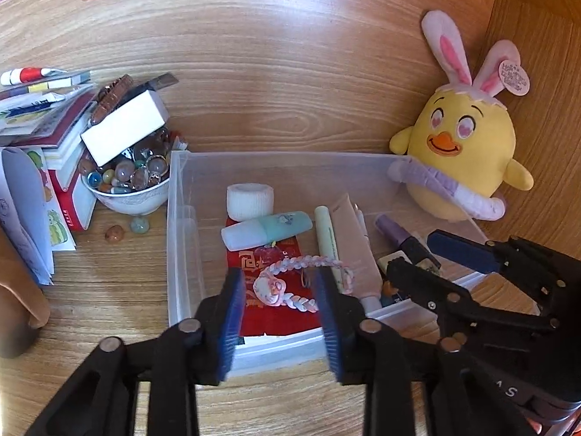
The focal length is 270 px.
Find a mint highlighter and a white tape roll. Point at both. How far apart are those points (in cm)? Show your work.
Mint highlighter: at (268, 227), depth ≈ 19.7 cm
White tape roll: at (249, 197), depth ≈ 20.8 cm
Offset across the image ≈ 2.8 cm
Depth offset = 20.8 - 19.7 = 1.1 cm
Distance = √(offset across the image² + depth offset²) = √(2.8² + 1.1²) = 3.0 cm
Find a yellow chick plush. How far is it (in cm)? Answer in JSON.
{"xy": [460, 151], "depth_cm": 25.3}
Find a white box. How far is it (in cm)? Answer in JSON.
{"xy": [124, 127], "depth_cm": 19.0}
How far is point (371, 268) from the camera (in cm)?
21.2
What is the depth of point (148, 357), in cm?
6.7
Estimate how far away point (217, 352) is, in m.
0.071
